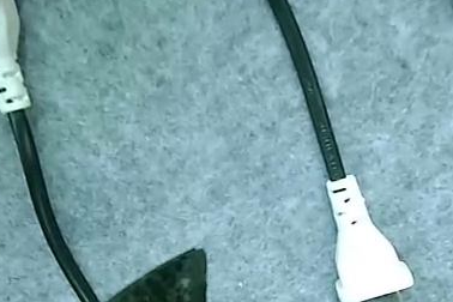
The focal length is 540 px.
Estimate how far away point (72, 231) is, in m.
0.191
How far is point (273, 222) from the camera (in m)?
0.184
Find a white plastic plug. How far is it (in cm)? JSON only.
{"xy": [370, 270], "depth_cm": 17.2}
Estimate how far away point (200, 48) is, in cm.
17.4
